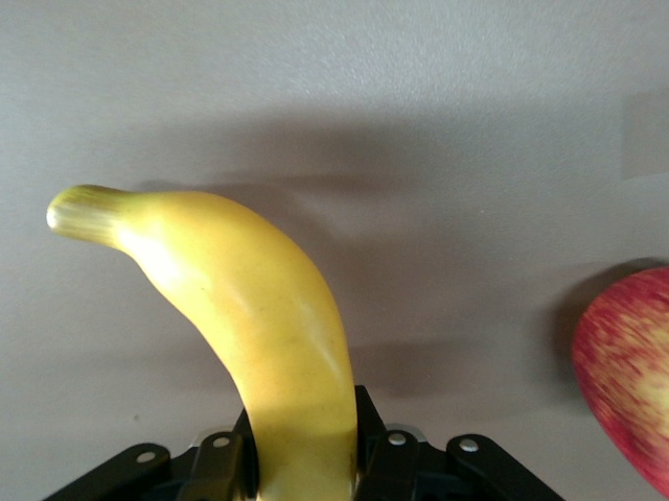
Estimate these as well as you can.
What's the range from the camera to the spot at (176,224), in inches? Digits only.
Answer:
4
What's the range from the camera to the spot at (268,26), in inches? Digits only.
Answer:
5
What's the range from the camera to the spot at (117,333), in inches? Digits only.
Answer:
7
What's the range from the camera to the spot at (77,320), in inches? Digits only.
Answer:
7
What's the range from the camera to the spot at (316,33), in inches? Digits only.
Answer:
5
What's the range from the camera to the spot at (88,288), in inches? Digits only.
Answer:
7
